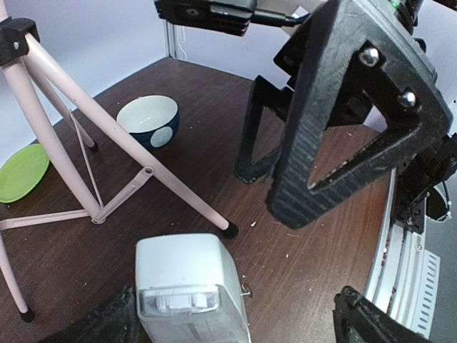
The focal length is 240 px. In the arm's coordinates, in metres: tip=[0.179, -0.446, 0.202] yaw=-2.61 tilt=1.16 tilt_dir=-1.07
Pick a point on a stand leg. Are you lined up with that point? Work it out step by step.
Stand leg: at (101, 121)
Spot straight below the gripper: (237, 304)
Error right in the picture ≈ -0.106 m
Error up in the picture ≈ 0.118 m
Picture right, in the arm's axes = (cos(yaw), sin(yaw)) = (cos(-2.61), sin(-2.61)) = (-0.862, -0.507)
Picture up, in the arm's axes = (-sin(yaw), cos(yaw)) = (0.507, -0.862)
Move = error right × picture right + error up × picture up = -0.106 × (-0.862, -0.507) + 0.118 × (0.507, -0.862) = (0.151, -0.048) m
Goal = tip + move = (0.179, -0.446) + (0.151, -0.048) = (0.330, -0.494) m
Distance to move = √(0.151² + (-0.048)²) = 0.158 m
Lined up (within 0.02 m)? 0.158 ≥ 0.02, so no
